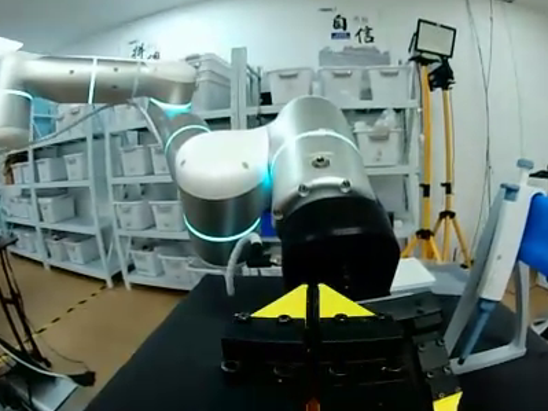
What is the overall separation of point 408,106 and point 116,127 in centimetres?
219.6

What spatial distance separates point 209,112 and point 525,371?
2000 mm

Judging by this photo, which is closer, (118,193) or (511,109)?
(511,109)

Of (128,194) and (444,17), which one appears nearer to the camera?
(444,17)

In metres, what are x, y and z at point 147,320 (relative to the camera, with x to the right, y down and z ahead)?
(-0.916, 0.822, 1.813)

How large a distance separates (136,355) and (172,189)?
7.448 ft

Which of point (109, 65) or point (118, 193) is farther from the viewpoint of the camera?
point (118, 193)

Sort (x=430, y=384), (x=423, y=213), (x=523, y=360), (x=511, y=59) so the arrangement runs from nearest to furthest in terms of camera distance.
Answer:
(x=430, y=384) → (x=523, y=360) → (x=423, y=213) → (x=511, y=59)

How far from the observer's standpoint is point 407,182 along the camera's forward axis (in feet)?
6.923

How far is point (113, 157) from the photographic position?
225.4cm

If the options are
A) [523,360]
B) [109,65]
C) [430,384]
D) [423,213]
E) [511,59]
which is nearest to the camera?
[430,384]

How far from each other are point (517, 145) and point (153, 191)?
3.460m

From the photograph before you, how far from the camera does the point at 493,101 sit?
191.1 centimetres

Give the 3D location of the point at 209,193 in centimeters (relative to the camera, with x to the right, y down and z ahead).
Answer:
(-6.5, -1.2, 28.6)

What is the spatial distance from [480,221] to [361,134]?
4.962 ft

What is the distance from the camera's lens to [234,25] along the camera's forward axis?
223.3 centimetres

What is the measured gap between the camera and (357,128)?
1650mm

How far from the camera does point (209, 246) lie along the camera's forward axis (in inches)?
13.53

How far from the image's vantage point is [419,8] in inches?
74.42

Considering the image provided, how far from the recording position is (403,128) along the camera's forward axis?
202.9cm

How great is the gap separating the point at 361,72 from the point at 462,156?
1202mm

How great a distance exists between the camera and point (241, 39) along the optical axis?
224.4cm

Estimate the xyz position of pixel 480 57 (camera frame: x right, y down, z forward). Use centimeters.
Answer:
(181.5, -132.2, 185.8)
